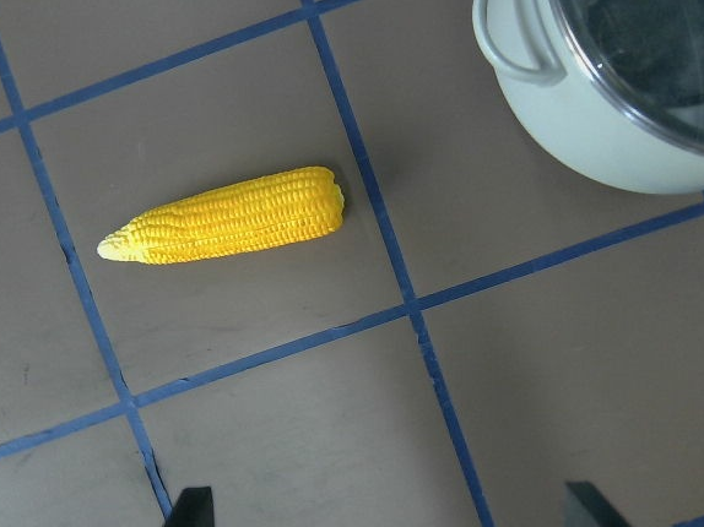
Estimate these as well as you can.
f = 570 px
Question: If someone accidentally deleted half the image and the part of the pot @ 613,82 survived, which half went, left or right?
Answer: left

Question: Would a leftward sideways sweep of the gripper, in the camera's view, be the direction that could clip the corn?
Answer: yes

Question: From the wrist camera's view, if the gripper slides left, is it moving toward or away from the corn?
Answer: toward

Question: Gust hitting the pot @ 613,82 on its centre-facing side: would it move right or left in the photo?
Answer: right

